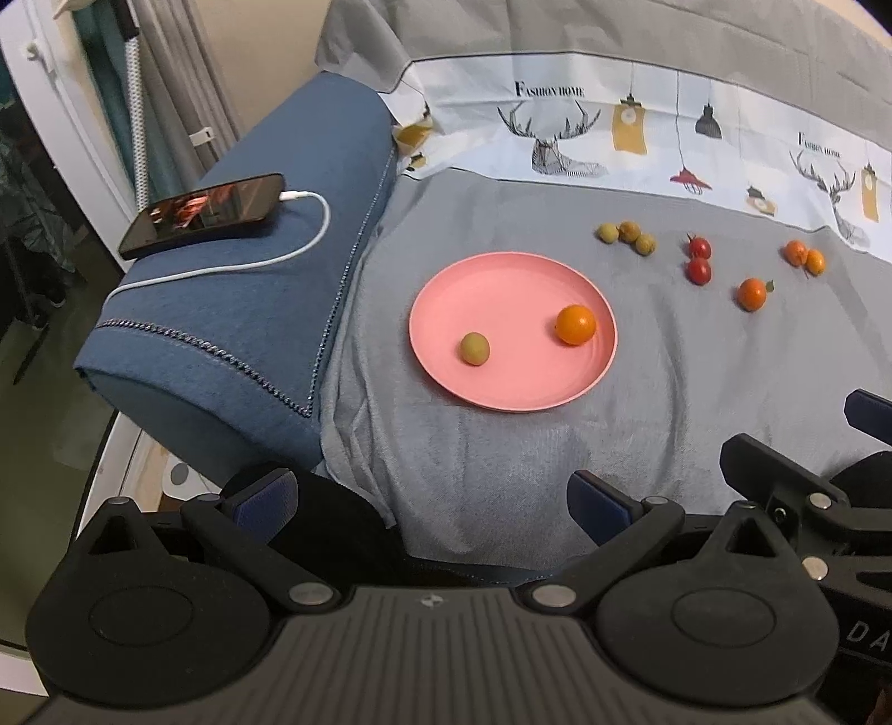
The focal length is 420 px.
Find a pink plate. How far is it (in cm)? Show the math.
Pixel: (502, 391)
Edge pixels: (408, 332), (616, 332)
Size in the image = 616 − 408 = 208 px
Physical size ≈ 20.0 cm
Distance = focal length × physical size / size in the image = 420 × 20.0 / 208 = 40.4 cm
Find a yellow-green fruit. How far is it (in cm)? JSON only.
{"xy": [474, 349], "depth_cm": 37.7}
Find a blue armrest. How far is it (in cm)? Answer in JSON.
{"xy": [251, 313], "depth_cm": 28.4}
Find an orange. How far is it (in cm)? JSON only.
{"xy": [576, 325], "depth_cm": 36.9}
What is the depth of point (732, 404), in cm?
32.9
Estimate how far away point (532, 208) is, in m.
0.530
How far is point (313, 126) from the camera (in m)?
0.444
